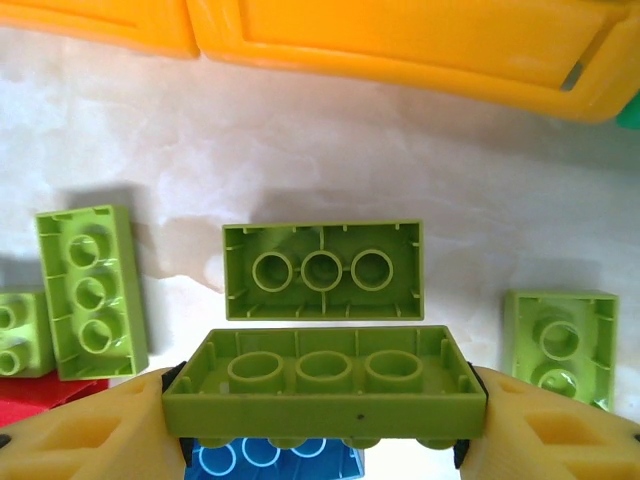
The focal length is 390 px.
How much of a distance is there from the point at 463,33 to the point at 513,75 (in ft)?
0.060

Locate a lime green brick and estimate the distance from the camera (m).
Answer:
[326, 385], 0.080 m

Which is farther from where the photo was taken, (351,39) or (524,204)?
(524,204)

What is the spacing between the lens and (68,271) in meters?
0.150

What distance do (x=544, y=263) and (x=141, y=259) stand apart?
0.497 feet

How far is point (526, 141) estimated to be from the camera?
13.7cm

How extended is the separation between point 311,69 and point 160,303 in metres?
0.104

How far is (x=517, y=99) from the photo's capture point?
0.355ft

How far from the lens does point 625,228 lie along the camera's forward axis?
13.5 centimetres

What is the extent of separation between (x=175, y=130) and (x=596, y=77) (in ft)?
0.447

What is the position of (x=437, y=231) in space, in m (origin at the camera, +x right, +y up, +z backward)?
(0.042, 0.005, -0.142)

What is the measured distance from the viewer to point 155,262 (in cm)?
15.5

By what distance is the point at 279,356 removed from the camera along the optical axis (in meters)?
0.090

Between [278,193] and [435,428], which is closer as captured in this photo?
[435,428]

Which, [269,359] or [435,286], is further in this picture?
[435,286]

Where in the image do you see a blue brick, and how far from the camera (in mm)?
[269,462], 129 mm

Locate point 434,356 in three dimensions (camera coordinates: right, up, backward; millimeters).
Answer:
(28, -27, -96)

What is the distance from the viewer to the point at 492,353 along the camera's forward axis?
142mm

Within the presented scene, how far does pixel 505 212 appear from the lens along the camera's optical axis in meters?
0.139
